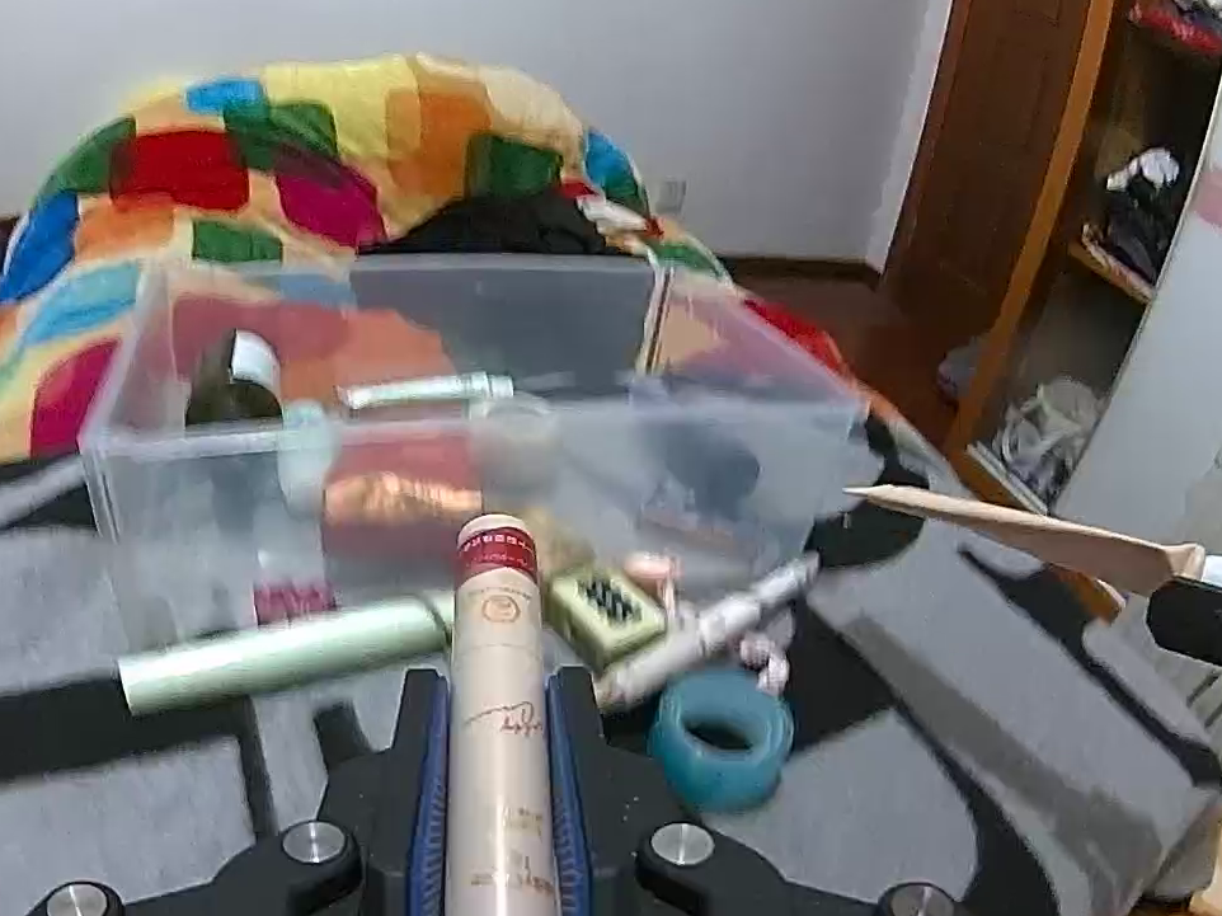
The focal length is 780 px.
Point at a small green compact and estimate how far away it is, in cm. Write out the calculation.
Location: (605, 612)
Edge pixels: (570, 643), (632, 581)
Apparent size = √((632 − 570)² + (643 − 581)²) = 88 px
Real size ≈ 2.9 cm
Depth = focal length × real size / apparent size = 780 × 2.9 / 88 = 25.7 cm
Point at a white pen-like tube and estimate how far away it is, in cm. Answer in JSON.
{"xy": [713, 632], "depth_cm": 23.2}
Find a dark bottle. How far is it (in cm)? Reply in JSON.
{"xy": [236, 390], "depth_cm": 29.5}
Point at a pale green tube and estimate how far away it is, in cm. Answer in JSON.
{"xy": [287, 670], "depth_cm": 22.0}
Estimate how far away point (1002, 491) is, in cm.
137.4
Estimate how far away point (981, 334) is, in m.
1.966
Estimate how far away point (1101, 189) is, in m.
1.115
